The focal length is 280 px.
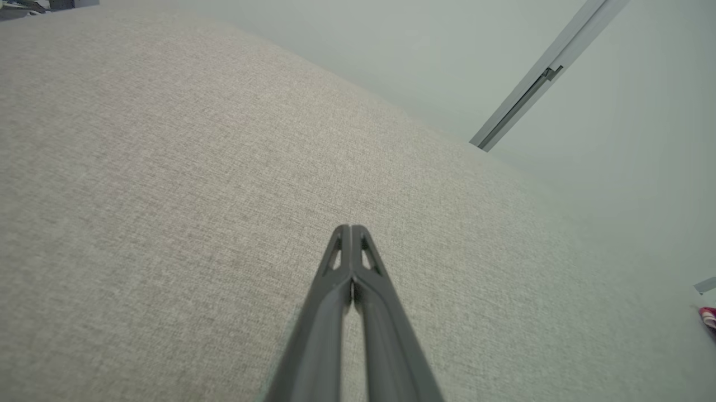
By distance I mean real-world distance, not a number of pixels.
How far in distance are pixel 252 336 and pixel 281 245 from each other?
46 millimetres

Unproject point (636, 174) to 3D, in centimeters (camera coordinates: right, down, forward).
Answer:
(67.3, -4.4, 62.3)

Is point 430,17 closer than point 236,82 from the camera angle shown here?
No

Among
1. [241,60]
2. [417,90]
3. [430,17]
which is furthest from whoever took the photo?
[417,90]

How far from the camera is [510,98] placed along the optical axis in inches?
22.39

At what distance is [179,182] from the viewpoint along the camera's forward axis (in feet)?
0.502

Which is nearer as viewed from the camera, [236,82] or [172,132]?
[172,132]

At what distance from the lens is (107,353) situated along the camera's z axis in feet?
0.322

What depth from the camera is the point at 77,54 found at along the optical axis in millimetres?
192

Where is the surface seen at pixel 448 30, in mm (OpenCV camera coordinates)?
(175, -302, 503)

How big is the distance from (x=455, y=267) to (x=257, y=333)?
135 millimetres

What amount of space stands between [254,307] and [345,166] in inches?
4.93

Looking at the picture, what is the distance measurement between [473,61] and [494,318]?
1.678 ft

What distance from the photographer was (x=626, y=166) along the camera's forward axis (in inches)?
24.23

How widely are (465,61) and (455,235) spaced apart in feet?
1.493

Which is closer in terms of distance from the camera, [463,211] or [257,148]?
[257,148]

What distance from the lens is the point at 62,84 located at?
169mm

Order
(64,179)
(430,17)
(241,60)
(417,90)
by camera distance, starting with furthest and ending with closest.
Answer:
1. (417,90)
2. (430,17)
3. (241,60)
4. (64,179)

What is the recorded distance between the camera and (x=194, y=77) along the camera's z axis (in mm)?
226

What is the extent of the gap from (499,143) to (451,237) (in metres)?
0.527

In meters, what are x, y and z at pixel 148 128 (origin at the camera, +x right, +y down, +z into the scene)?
(-0.129, -0.041, 0.170)

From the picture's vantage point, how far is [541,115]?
0.582m

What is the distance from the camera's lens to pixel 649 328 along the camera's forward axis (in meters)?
0.263
